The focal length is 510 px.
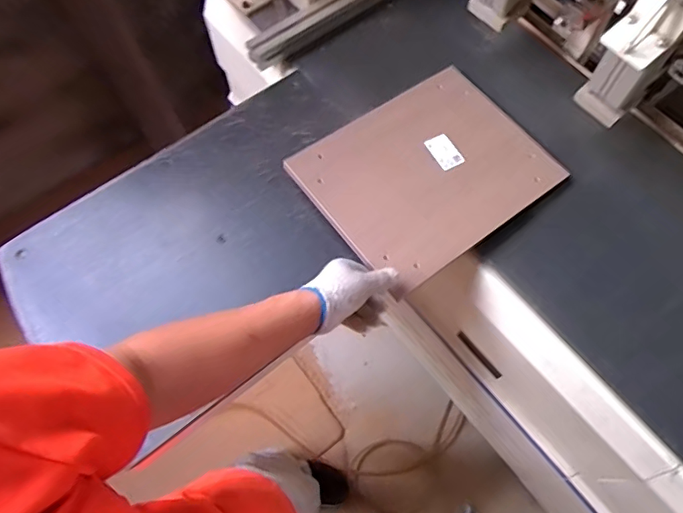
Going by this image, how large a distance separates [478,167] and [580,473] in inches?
23.53

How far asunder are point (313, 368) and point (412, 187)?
87.3 cm

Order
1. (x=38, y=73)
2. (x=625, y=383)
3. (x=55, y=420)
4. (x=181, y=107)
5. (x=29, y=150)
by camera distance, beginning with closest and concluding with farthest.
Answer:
(x=55, y=420), (x=625, y=383), (x=38, y=73), (x=29, y=150), (x=181, y=107)

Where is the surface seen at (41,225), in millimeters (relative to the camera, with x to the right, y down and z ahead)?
(-464, -47, 790)

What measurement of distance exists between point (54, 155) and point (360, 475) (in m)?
1.345

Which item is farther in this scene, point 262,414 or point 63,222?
point 262,414

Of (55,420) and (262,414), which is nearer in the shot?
(55,420)

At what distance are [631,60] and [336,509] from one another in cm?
122.7

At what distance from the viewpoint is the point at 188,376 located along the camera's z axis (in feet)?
1.706

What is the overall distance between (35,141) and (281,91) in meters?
1.042

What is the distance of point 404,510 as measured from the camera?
138.6 cm

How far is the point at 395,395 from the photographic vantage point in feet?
4.948

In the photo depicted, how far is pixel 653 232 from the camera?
30.33 inches

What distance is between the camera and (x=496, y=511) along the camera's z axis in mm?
1361

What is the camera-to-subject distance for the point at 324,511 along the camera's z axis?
1.361 m

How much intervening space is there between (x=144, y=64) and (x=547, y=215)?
1301 mm

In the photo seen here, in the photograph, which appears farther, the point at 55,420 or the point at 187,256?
the point at 187,256

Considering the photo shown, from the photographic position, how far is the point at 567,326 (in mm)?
737

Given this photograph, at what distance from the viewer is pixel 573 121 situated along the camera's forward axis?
880 mm

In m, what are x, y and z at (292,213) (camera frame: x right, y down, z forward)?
(-0.078, -0.068, 0.807)

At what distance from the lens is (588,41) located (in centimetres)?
91.5

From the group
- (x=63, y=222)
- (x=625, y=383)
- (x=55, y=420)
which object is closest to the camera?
(x=55, y=420)

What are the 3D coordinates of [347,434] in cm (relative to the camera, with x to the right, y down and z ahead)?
(1.8, 51.0, 146.2)
